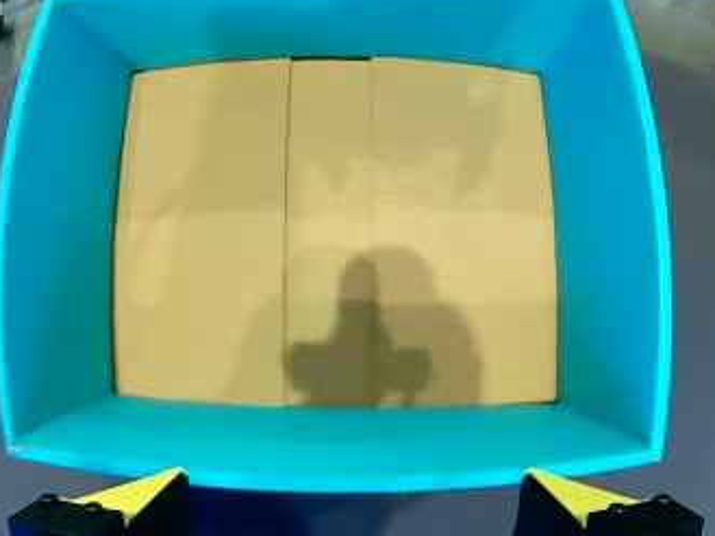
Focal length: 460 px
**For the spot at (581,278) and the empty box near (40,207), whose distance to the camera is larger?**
the spot at (581,278)

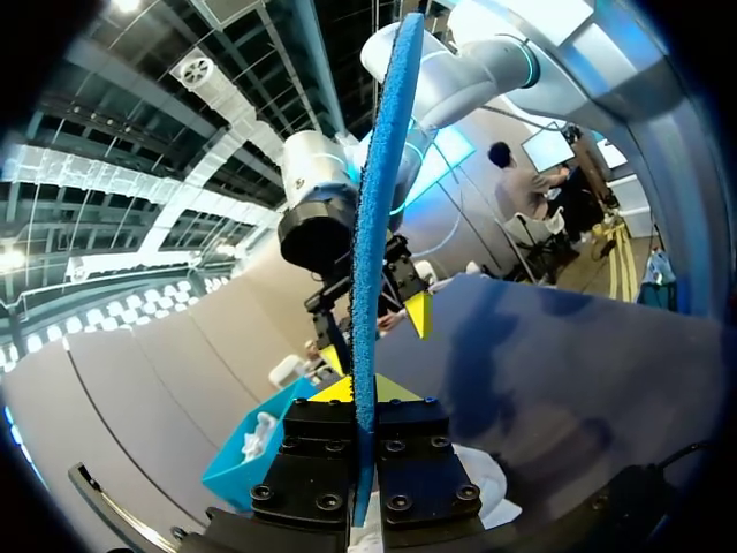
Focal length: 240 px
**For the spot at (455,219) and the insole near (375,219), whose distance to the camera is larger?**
the spot at (455,219)

